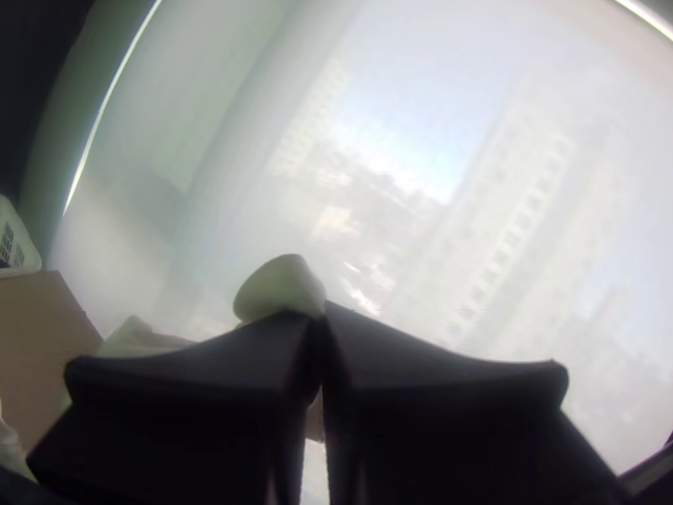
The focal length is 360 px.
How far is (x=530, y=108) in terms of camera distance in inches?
20.92

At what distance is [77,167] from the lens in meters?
0.977

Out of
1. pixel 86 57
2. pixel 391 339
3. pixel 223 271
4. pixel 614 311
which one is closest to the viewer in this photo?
pixel 391 339

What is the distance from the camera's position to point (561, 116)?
0.510m

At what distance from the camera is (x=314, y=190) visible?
2.249ft

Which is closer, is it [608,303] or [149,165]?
[608,303]

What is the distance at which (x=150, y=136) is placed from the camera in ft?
2.731

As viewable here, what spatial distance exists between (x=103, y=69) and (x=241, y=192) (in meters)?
0.808

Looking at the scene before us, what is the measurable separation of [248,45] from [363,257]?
0.563 m

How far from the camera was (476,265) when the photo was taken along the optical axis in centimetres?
58.8

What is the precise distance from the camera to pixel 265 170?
719mm

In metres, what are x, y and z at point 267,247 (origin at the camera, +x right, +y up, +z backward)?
(-0.143, 0.010, -0.726)

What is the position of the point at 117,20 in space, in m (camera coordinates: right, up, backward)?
(-0.797, 0.829, -0.908)

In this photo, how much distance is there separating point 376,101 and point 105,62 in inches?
39.66

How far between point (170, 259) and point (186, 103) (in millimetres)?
400

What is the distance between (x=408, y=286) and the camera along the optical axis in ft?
2.076

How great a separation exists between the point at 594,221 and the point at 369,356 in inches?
25.05

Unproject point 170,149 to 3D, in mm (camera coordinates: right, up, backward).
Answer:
(-421, 255, -808)

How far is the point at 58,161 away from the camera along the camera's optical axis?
1.031 metres

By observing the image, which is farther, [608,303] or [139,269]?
[139,269]

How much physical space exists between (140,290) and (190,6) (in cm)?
82.8

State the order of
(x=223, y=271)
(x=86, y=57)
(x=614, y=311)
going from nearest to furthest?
(x=614, y=311) < (x=223, y=271) < (x=86, y=57)
